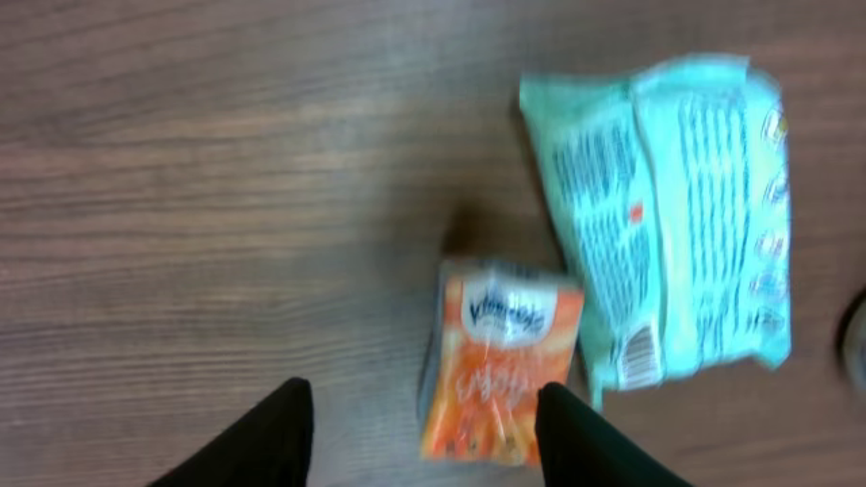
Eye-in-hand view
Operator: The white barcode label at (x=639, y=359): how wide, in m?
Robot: 0.015m, roughly.
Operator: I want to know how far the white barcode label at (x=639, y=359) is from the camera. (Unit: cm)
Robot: 16.3cm or so.
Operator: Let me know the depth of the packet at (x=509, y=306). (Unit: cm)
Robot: 14.2cm from the camera.
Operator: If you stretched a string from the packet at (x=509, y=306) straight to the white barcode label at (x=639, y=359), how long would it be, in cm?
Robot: Estimated: 6.1cm.
